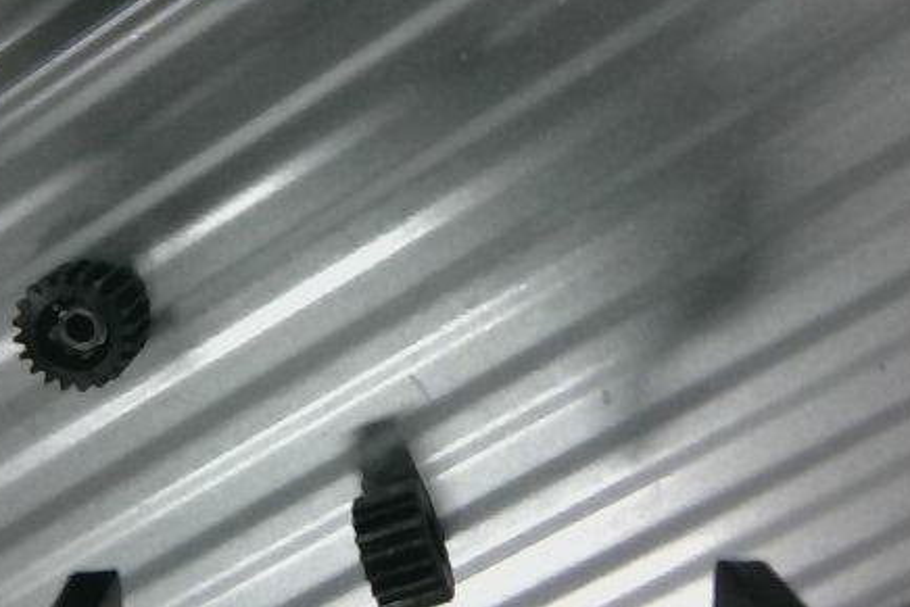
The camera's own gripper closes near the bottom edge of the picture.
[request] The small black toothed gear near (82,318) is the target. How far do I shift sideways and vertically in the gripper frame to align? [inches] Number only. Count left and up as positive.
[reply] (2.2, 1.7)
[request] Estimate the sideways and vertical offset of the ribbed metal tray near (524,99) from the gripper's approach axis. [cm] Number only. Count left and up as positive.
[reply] (-1.9, 8.0)
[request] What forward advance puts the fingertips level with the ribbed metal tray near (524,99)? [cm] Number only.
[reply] 1.0
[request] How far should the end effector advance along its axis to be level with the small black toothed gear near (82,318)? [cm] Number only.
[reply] 1.0
